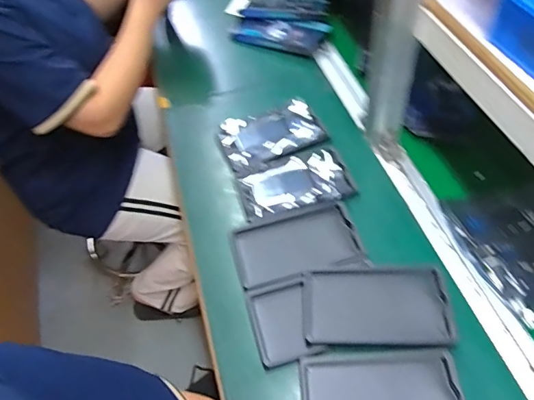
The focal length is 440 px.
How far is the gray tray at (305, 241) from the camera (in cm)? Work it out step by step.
Edges: (235, 260), (354, 227)
Real size: about 15.9 cm
Apparent size = sqrt((354 - 235)^2 + (260 - 227)^2) = 123 px
Distance = focal length * real size / apparent size = 440 * 15.9 / 123 = 56.9 cm
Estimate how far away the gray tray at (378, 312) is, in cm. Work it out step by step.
Edges: (303, 307), (450, 307)
Real size: about 16.6 cm
Apparent size = 450 - 303 = 147 px
Distance = focal length * real size / apparent size = 440 * 16.6 / 147 = 49.7 cm
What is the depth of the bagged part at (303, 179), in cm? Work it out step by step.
Edges: (240, 196), (347, 170)
Real size: about 15.8 cm
Apparent size = sqrt((347 - 240)^2 + (196 - 170)^2) = 110 px
Distance = focal length * real size / apparent size = 440 * 15.8 / 110 = 63.2 cm
